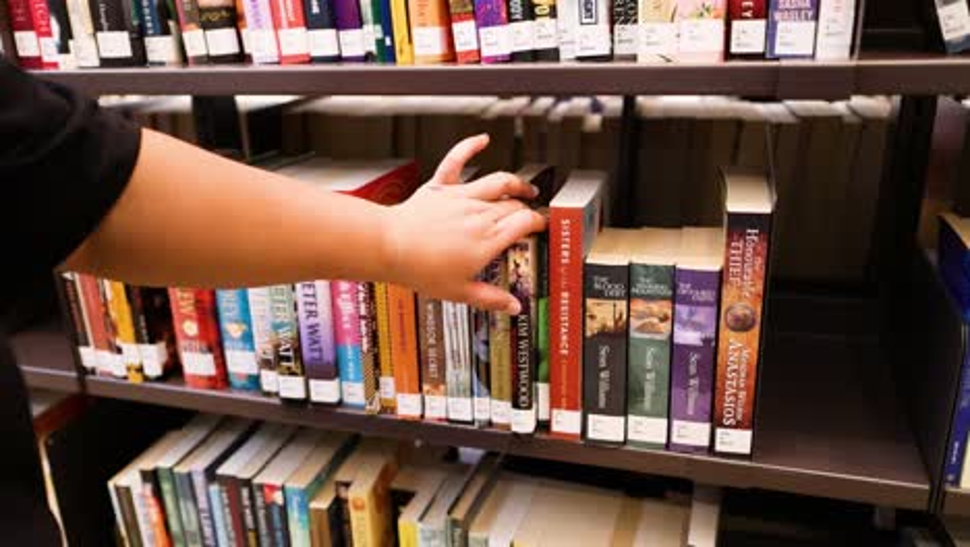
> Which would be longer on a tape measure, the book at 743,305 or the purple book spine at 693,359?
the book
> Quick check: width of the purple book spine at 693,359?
40mm
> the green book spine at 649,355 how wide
36mm
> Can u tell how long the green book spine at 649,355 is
174mm
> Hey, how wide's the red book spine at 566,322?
30mm
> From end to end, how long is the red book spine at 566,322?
222mm
